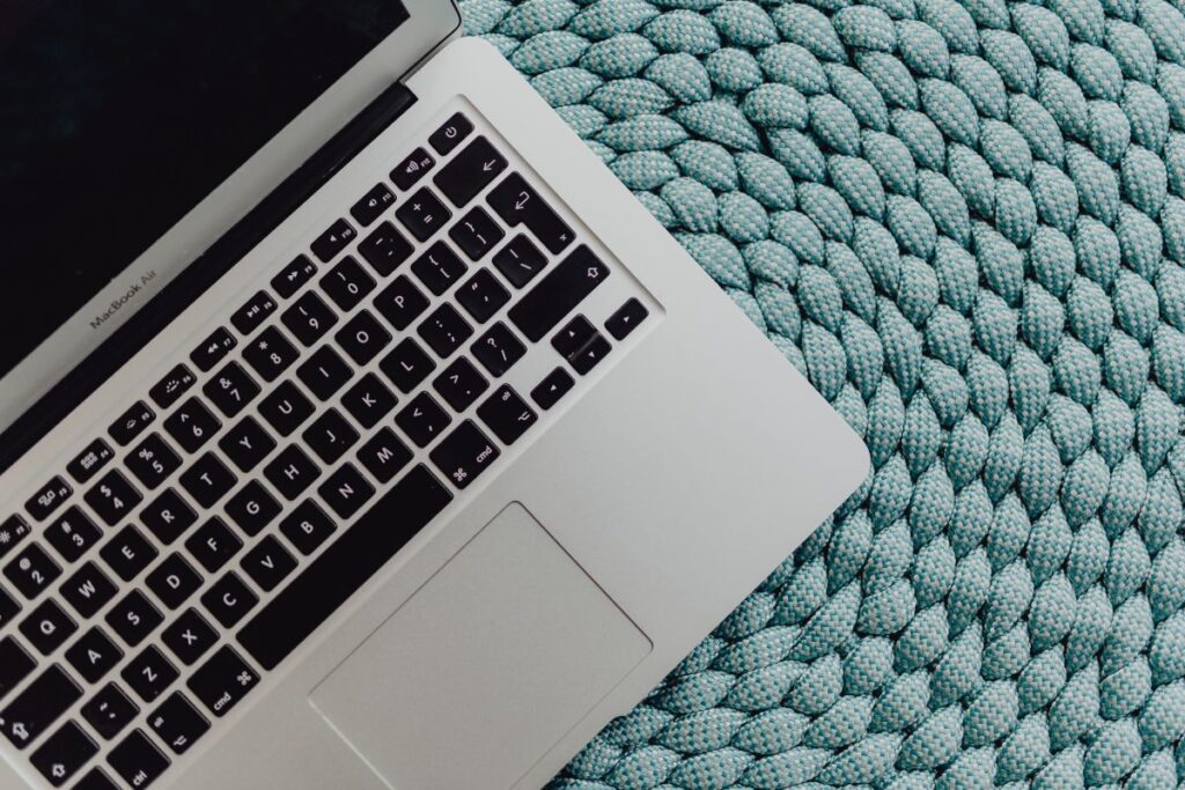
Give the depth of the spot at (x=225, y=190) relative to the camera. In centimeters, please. 58 centimeters.
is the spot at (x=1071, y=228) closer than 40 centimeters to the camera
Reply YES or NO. NO.
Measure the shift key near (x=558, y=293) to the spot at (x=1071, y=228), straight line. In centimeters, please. 21 centimeters.
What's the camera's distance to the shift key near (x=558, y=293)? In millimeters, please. 592 millimeters.
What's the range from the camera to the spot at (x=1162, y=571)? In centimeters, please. 65 centimeters.
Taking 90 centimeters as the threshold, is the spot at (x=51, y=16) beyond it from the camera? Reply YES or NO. NO.
